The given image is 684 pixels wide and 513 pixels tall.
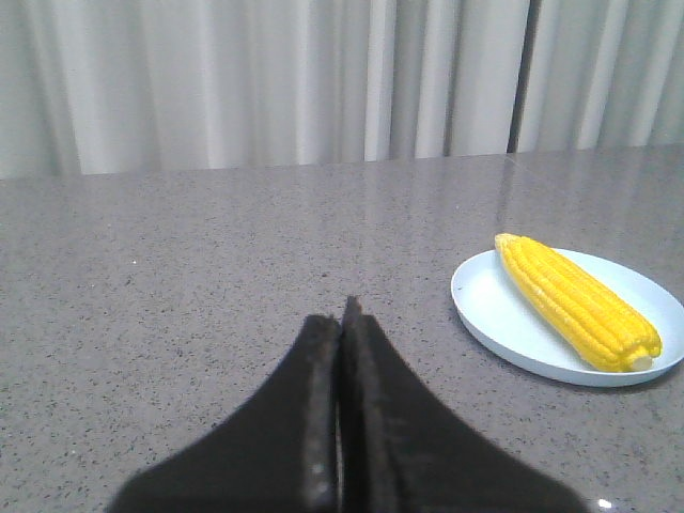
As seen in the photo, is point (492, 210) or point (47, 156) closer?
point (492, 210)

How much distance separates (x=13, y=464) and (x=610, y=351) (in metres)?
0.384

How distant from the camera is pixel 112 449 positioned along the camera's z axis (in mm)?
316

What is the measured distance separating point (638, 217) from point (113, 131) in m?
0.692

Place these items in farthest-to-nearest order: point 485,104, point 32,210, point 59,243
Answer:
point 485,104
point 32,210
point 59,243

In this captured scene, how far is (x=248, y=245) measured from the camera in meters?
0.558

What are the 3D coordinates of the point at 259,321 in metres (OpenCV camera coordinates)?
(-0.070, 0.073, 0.435)

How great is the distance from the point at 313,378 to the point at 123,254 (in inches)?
19.66

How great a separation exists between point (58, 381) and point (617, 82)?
0.884 m

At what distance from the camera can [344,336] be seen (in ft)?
0.380

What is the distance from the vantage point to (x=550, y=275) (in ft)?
1.408

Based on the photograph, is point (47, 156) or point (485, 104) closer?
point (47, 156)

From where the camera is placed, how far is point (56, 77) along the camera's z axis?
70.4 centimetres

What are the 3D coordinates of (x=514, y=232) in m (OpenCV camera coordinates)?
(0.194, 0.000, 0.593)

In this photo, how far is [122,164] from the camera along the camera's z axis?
75.8 cm

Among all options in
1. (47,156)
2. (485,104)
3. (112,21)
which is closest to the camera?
(112,21)

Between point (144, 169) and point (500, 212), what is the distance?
50.8 cm

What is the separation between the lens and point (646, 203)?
2.201 ft

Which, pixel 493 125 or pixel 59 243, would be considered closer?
pixel 59 243

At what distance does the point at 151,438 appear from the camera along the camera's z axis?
324 millimetres

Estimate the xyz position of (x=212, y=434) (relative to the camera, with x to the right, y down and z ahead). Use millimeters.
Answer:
(-17, 27, 70)

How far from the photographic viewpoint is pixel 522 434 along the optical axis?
12.96 inches

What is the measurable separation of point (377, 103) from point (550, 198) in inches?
11.19
